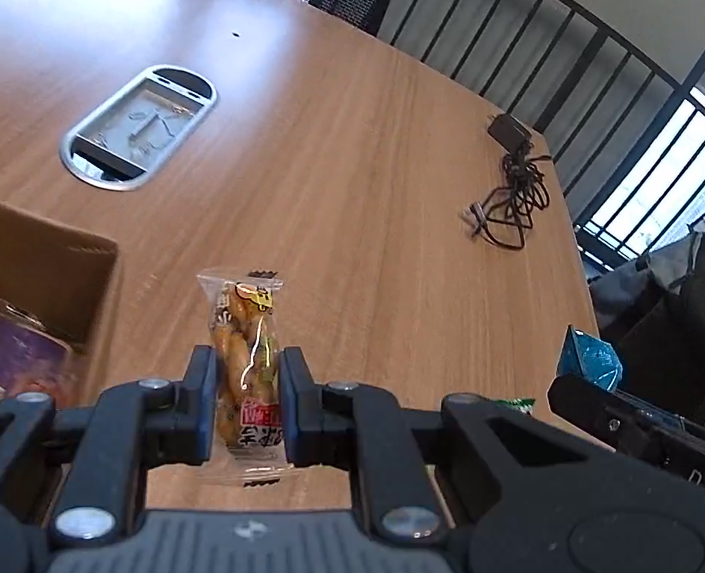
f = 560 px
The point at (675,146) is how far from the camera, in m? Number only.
1.77
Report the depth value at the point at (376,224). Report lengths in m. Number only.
0.58
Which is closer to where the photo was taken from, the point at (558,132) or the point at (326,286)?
point at (326,286)
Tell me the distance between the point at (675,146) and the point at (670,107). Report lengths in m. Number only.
0.16
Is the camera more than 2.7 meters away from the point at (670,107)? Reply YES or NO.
NO
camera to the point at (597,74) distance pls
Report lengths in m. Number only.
1.66
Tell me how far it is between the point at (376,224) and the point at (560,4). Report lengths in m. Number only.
1.43
